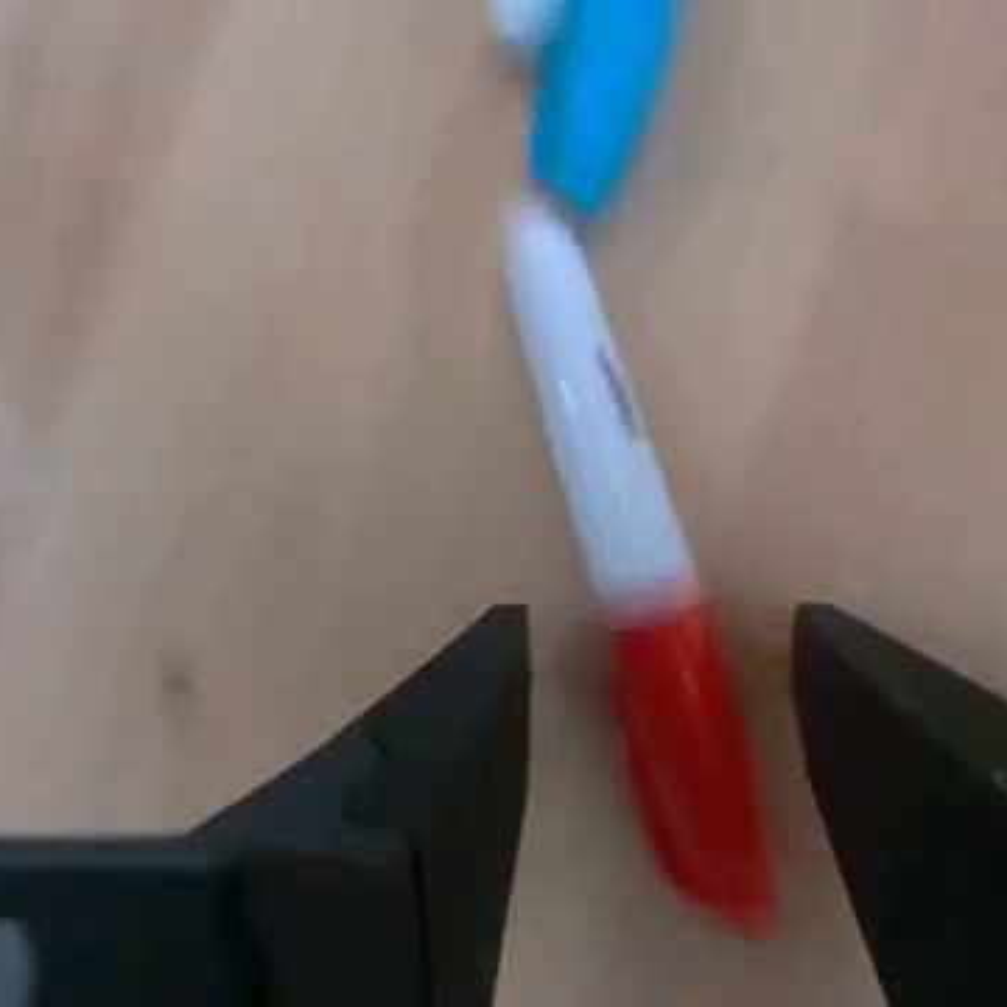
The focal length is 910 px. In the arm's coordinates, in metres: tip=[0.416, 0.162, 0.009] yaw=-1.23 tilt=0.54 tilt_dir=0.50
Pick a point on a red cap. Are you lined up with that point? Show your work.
Red cap: at (695, 756)
Where the gripper would land: (644, 657)
Gap right in the image ≈ 0.005 m
Gap up in the image ≈ -0.011 m
Image right, in the arm's axes = (cos(yaw), sin(yaw)) = (cos(-1.23), sin(-1.23)) = (0.334, -0.942)
Image up, in the arm's axes = (-sin(yaw), cos(yaw)) = (0.942, 0.334)
Move = gap right × image right + gap up × image up = 0.005 × (0.334, -0.942) + (-0.011) × (0.942, 0.334) = (-0.009, -0.008) m
Target = tip + move = (0.416, 0.162) + (-0.009, -0.008) = (0.407, 0.154) m
Length of the move = √((-0.009)² + (-0.008)²) = 0.012 m
Lined up (within 0.02 m)? 0.012 < 0.02, so yes
